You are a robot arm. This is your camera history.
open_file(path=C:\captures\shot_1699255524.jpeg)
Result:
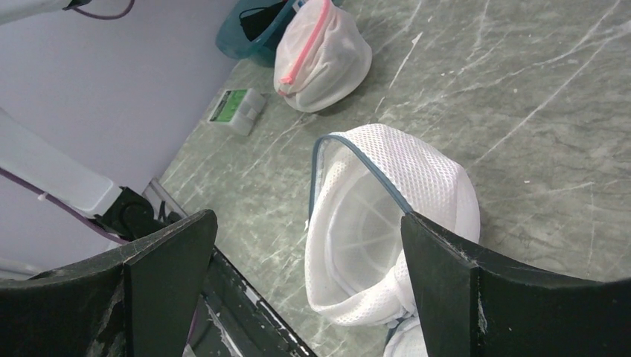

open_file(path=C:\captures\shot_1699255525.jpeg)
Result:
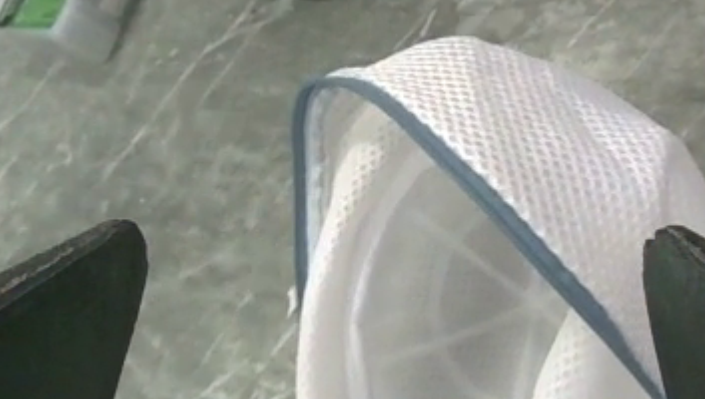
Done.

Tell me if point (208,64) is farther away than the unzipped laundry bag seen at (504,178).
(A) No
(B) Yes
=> (B)
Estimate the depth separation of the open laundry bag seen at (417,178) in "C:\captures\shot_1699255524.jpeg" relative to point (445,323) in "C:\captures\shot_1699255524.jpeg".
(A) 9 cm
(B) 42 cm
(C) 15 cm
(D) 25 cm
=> (C)
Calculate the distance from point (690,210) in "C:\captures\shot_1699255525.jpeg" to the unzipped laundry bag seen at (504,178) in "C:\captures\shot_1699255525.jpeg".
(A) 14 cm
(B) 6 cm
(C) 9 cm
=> (B)
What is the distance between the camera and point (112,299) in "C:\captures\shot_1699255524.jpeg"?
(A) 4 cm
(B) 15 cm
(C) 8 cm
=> (C)
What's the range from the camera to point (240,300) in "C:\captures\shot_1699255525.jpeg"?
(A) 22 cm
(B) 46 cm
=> (B)
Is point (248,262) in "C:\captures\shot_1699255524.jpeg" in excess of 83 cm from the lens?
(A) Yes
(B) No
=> (B)
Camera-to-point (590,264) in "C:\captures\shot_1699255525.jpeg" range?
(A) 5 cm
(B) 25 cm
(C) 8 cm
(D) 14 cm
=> (B)
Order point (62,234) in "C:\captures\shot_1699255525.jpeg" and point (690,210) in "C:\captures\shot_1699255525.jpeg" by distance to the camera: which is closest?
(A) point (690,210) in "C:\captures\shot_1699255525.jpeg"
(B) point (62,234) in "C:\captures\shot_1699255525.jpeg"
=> (A)
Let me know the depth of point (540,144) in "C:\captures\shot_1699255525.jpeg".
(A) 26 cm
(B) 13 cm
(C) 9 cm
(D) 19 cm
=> (A)
